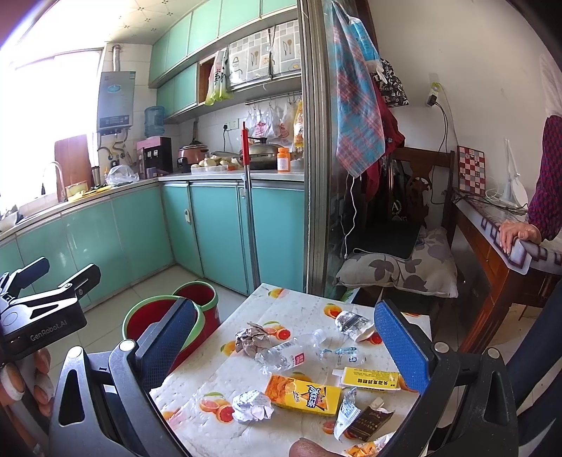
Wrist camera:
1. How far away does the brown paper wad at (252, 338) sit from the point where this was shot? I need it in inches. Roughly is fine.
approx. 17 inches
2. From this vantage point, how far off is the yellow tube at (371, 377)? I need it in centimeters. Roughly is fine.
approx. 31 centimeters
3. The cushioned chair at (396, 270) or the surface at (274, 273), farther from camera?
the surface at (274, 273)
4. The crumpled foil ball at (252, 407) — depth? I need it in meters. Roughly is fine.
approx. 0.26 meters
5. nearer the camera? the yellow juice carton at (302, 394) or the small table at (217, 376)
the yellow juice carton
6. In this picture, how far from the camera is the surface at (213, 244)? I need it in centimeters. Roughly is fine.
approx. 129 centimeters
